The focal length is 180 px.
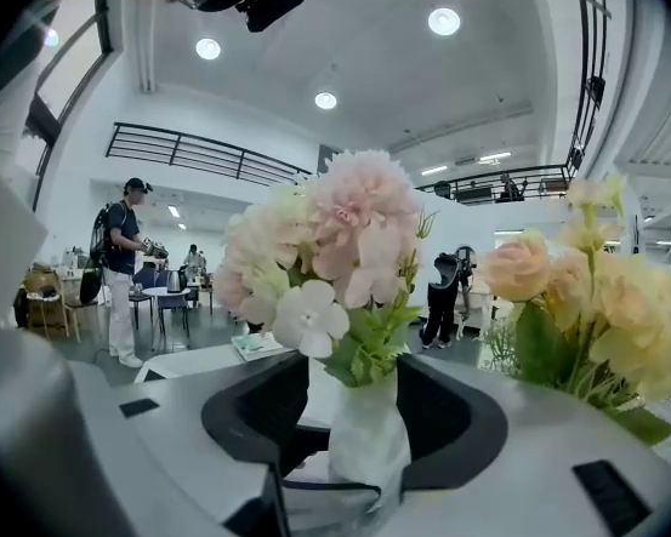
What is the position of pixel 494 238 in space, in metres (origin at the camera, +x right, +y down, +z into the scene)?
(2.829, -0.539, 2.581)

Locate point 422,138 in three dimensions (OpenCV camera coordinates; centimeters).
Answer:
(292.7, -446.1, 505.1)

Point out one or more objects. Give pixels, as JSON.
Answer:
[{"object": "yellow bouquet", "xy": [600, 304]}, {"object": "pink bouquet", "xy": [337, 244]}]

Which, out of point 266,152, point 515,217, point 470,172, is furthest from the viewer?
point 470,172

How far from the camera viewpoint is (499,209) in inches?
127.20

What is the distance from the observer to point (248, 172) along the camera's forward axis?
12.547 feet

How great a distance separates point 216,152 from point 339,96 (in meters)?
3.482

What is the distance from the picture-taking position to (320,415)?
11.10 inches

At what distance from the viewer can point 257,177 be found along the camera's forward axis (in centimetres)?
397.5

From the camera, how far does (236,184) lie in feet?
11.903

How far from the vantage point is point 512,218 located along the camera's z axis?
3055mm

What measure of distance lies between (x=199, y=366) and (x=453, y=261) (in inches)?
96.69

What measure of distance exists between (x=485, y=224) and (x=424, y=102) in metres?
3.949

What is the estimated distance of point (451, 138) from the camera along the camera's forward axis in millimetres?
4611

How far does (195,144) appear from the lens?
10.125 feet

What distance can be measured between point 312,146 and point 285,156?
1.037 m

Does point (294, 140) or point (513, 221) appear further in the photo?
point (294, 140)

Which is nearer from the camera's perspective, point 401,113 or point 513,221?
point 513,221
